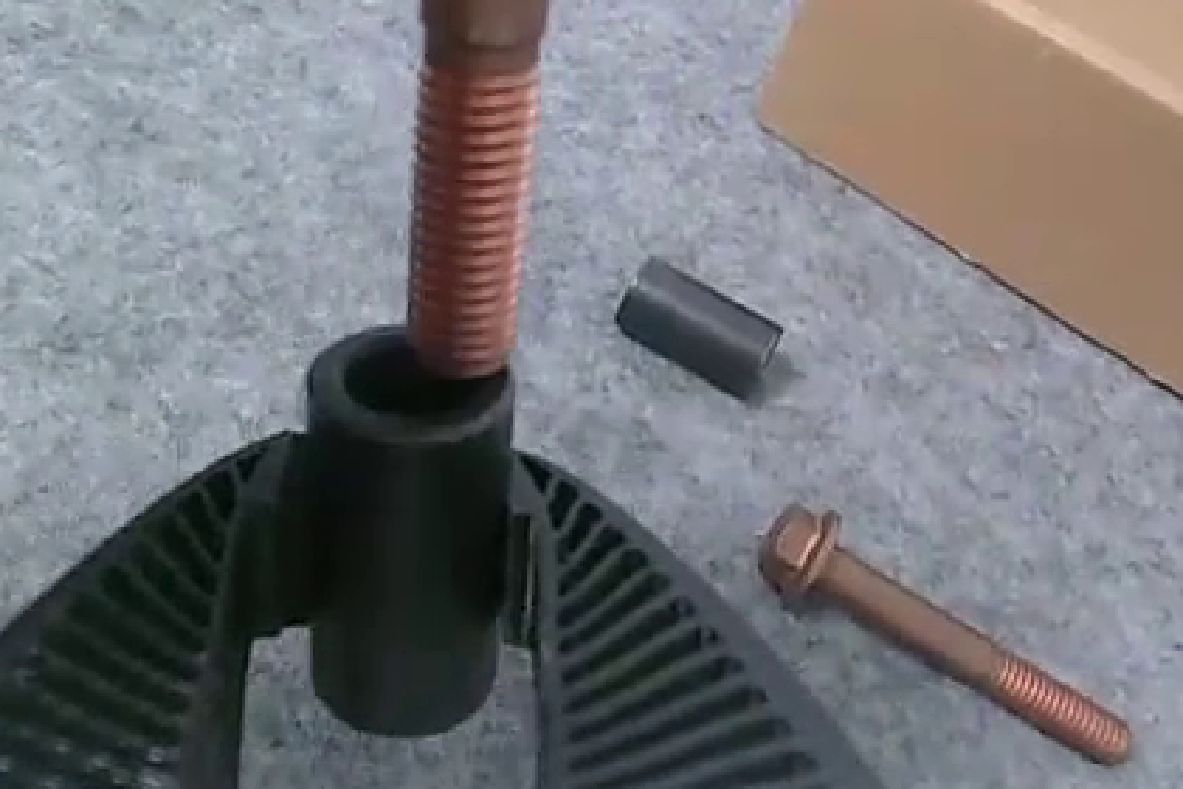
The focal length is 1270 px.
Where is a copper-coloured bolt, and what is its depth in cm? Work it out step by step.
Pixel: (804, 562)
Edge pixels: (772, 528), (1092, 759)
Size in the image = √((1092 - 772)² + (759 - 528)²) = 395 px
True size ≈ 7.3 cm
Distance = focal length × true size / size in the image = 1270 × 7.3 / 395 = 23.5 cm
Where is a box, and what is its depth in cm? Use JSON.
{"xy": [1066, 46], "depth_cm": 28.1}
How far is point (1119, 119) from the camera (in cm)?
28.1
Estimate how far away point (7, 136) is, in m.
0.304
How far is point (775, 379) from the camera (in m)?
0.293
